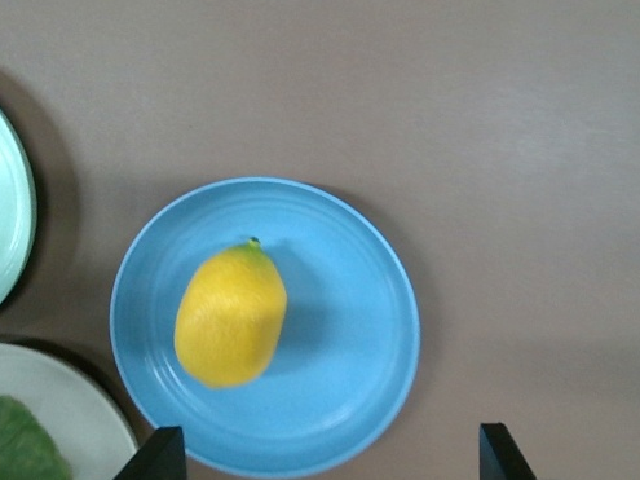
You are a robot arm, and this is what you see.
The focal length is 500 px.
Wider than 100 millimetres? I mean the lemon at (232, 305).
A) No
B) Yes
A) No
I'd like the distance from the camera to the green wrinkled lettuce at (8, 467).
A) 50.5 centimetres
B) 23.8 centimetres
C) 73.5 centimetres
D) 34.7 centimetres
D) 34.7 centimetres
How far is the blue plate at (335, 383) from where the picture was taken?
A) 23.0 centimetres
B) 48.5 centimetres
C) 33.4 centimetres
C) 33.4 centimetres
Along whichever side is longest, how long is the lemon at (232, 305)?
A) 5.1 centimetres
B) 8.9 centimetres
B) 8.9 centimetres
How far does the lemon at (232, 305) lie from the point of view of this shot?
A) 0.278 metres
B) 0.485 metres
A) 0.278 metres
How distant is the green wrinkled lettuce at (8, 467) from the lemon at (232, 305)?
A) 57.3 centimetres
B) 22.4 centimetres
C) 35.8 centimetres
B) 22.4 centimetres
